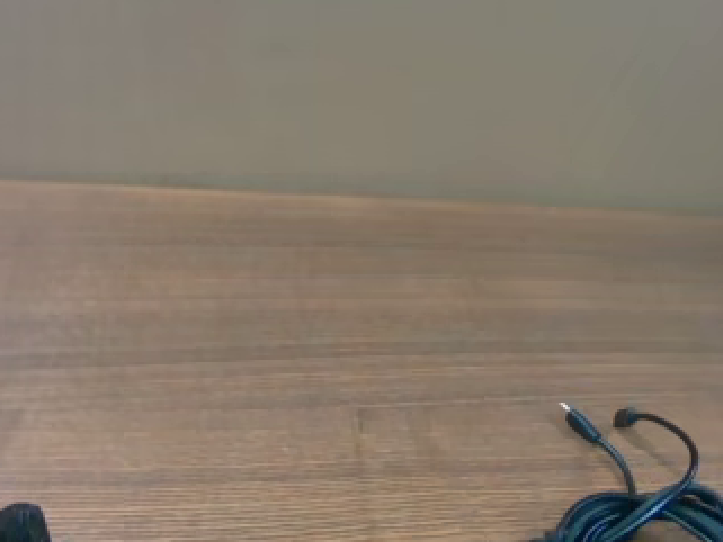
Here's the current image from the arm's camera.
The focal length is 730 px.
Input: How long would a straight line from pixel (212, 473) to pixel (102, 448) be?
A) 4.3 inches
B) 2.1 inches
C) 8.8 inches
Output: B)
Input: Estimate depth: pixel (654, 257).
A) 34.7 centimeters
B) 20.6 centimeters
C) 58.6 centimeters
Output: C)
